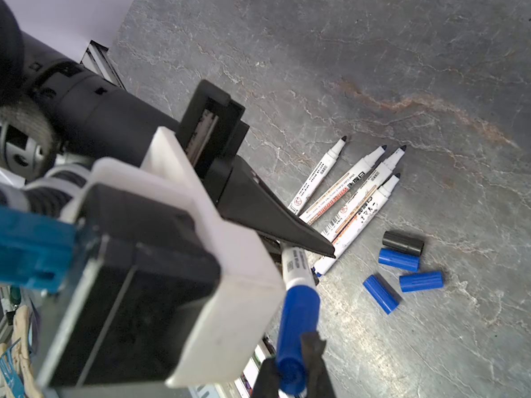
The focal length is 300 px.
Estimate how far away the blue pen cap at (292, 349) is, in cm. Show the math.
Actual size ≈ 3.7 cm
Edges: (285, 392), (305, 285)
Size in pixels = sqrt((305 - 285)^2 + (392 - 285)^2) = 109 px
Distance from the camera = focal length * actual size / size in pixels = 300 * 3.7 / 109 = 10.2 cm
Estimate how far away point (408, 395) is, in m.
0.269
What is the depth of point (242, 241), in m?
0.081
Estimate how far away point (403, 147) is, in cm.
27.8
